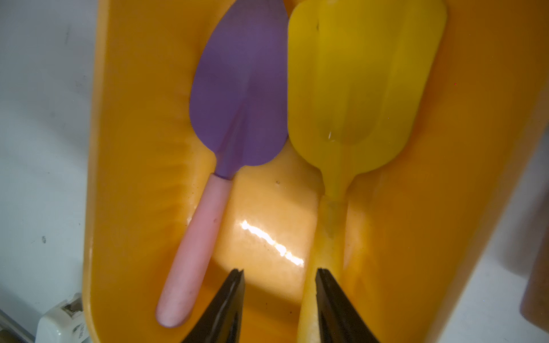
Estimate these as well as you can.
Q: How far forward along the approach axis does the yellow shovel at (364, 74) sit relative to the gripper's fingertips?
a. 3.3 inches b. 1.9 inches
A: b
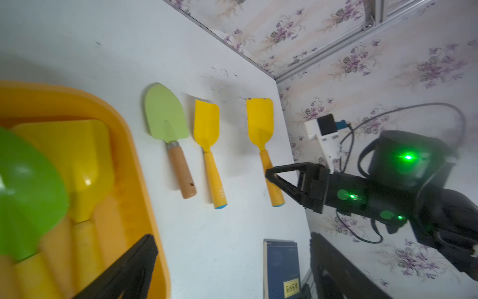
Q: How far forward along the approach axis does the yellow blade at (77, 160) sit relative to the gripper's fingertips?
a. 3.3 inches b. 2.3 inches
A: a
